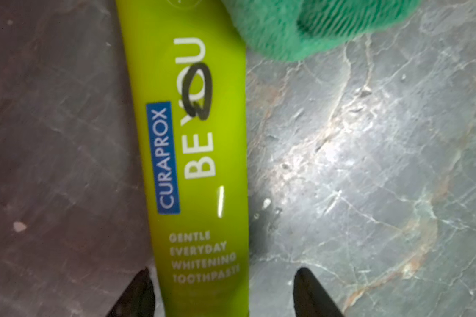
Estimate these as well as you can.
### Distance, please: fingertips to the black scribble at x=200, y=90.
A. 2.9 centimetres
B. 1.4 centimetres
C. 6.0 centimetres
C

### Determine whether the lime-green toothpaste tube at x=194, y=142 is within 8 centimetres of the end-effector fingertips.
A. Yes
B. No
A

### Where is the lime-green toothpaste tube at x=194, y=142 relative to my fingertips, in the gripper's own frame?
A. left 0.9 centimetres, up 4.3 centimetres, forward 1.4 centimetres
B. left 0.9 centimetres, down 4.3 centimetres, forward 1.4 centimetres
A

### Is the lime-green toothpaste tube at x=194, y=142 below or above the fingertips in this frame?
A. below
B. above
B

